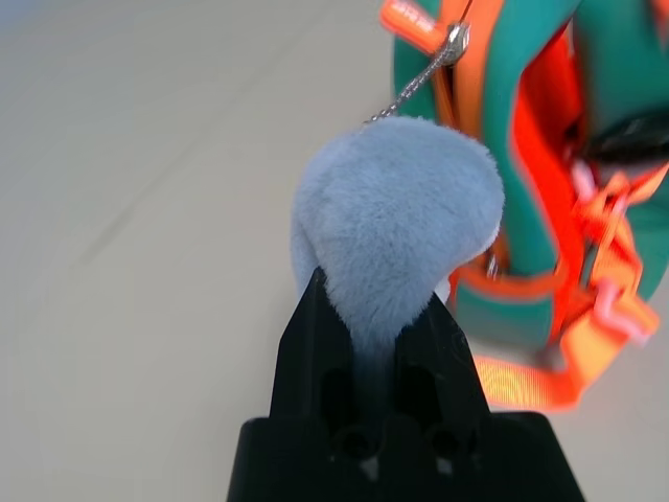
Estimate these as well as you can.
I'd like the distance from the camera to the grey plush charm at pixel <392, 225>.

0.096m

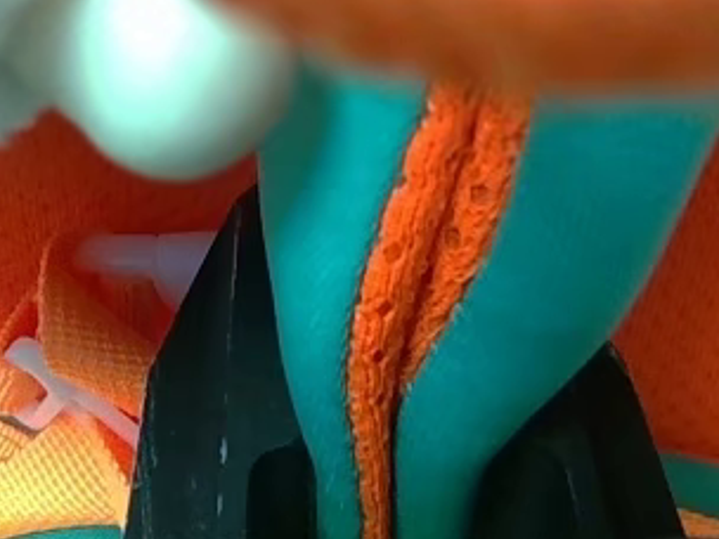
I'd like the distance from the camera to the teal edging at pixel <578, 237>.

0.072m

